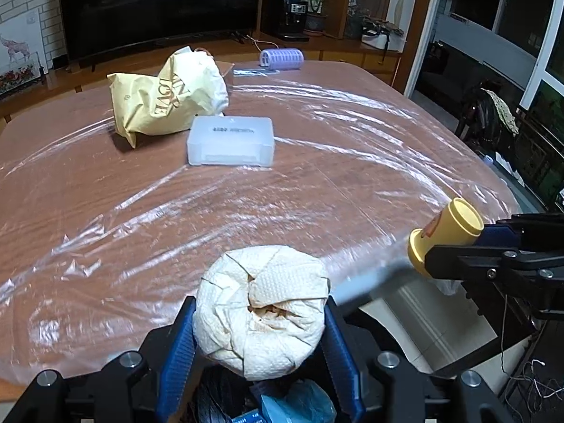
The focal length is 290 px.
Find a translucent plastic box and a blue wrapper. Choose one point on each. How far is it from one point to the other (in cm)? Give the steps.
Translucent plastic box: at (232, 140), depth ≈ 25.3 cm
Blue wrapper: at (294, 415), depth ≈ 34.0 cm
Difference in the image plane ≈ 33.7 cm
Depth difference = 34.0 - 25.3 = 8.7 cm
Straight-line distance = sqrt(difference in the image plane^2 + depth difference^2) = sqrt(33.7^2 + 8.7^2) = 34.8 cm
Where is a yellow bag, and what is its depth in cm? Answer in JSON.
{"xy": [166, 95], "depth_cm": 26.2}
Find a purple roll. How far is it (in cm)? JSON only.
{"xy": [282, 58], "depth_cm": 43.6}
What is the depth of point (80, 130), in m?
0.305
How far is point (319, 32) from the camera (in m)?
1.946
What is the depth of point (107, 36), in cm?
123.2
